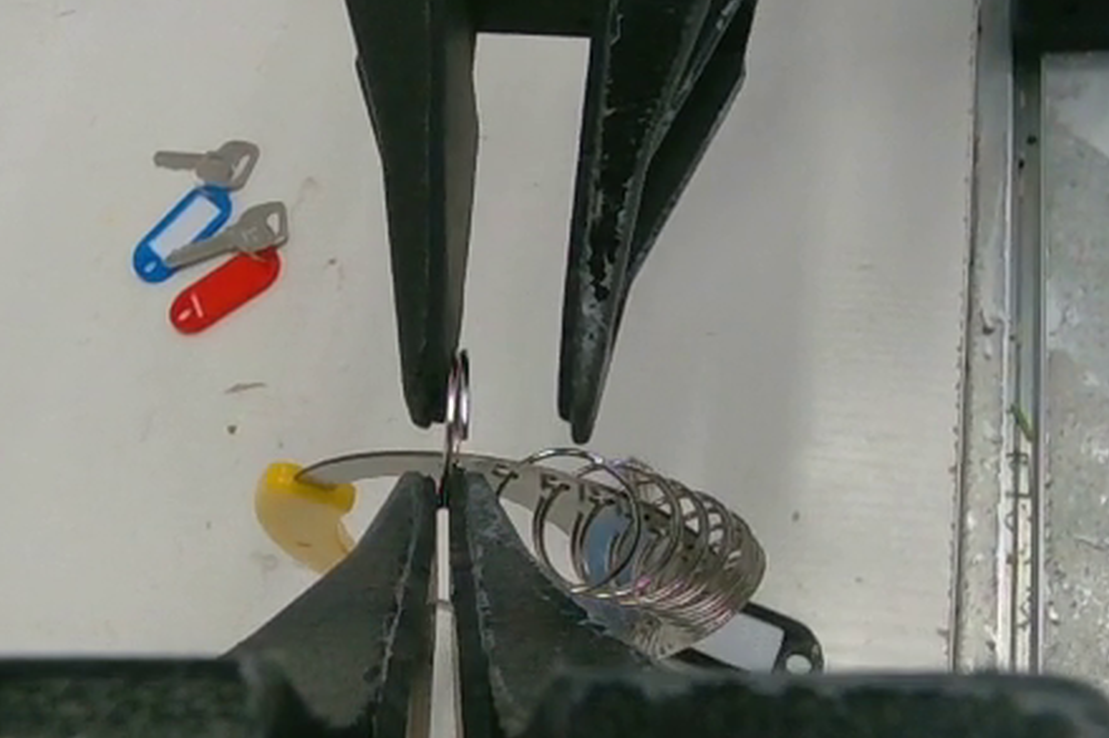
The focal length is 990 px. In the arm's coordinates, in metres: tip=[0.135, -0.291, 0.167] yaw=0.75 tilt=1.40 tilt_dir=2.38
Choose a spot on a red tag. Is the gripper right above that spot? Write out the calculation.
Red tag: at (243, 275)
Going straight down, the gripper lands at: (621, 692)
Offset right in the image ≈ -0.133 m
Offset up in the image ≈ 0.161 m
Image right, in the arm's axes = (cos(yaw), sin(yaw)) = (cos(0.75), sin(0.75)) = (0.732, 0.682)
Image up, in the arm's axes = (-sin(yaw), cos(yaw)) = (-0.682, 0.732)
Move = offset right × image right + offset up × image up = -0.133 × (0.732, 0.682) + 0.161 × (-0.682, 0.732) = (-0.207, 0.027) m
Goal = tip + move = (0.135, -0.291) + (-0.207, 0.027) = (-0.072, -0.264) m
Distance to move = √((-0.207)² + 0.027²) = 0.209 m
Lined up (within 0.02 m)? 0.209 ≥ 0.02, so no
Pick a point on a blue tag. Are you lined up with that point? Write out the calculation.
Blue tag: at (200, 212)
Going straight down, the gripper lands at: (621, 692)
Offset right in the image ≈ -0.156 m
Offset up in the image ≈ 0.195 m
Image right, in the arm's axes = (cos(yaw), sin(yaw)) = (cos(0.75), sin(0.75)) = (0.732, 0.682)
Image up, in the arm's axes = (-sin(yaw), cos(yaw)) = (-0.682, 0.732)
Move = offset right × image right + offset up × image up = -0.156 × (0.732, 0.682) + 0.195 × (-0.682, 0.732) = (-0.247, 0.036) m
Goal = tip + move = (0.135, -0.291) + (-0.247, 0.036) = (-0.112, -0.255) m
Distance to move = √((-0.247)² + 0.036²) = 0.250 m
Lined up (within 0.02 m)? 0.250 ≥ 0.02, so no
